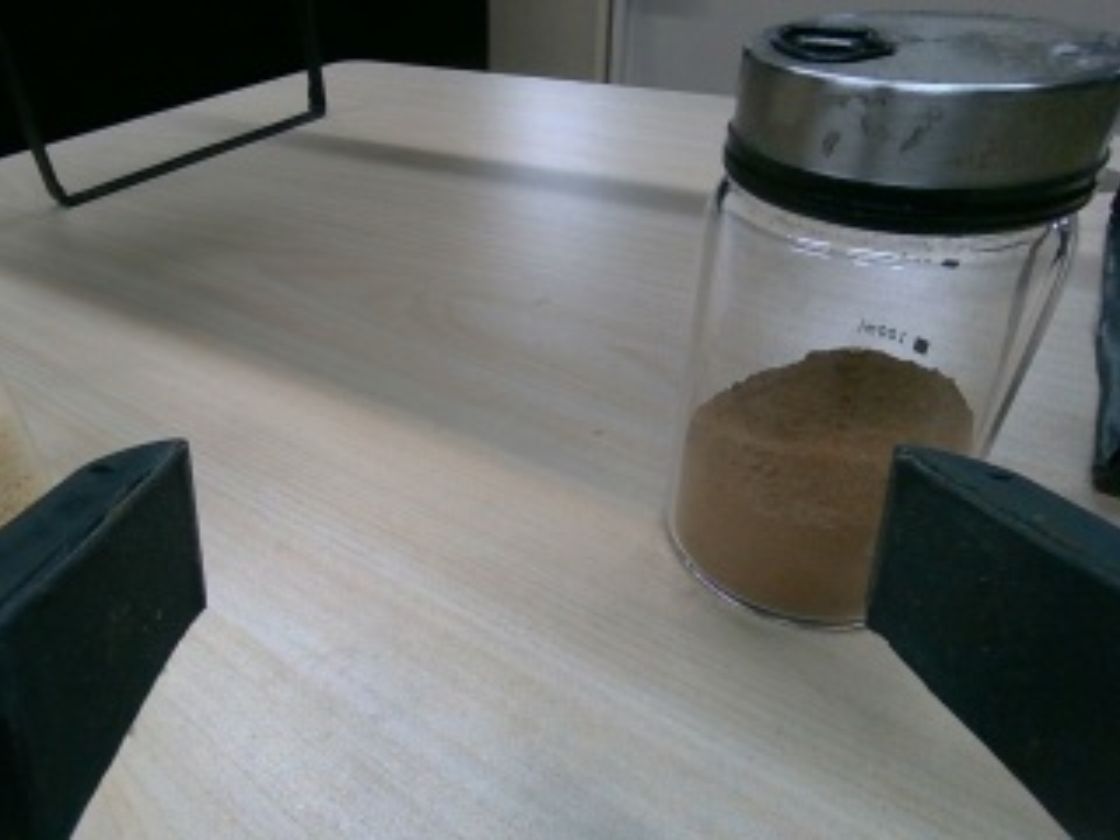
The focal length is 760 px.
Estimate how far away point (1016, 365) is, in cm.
12.7
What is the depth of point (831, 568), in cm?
15.0
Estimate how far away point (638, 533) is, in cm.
18.7
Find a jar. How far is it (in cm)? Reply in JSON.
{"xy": [922, 124], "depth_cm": 10.1}
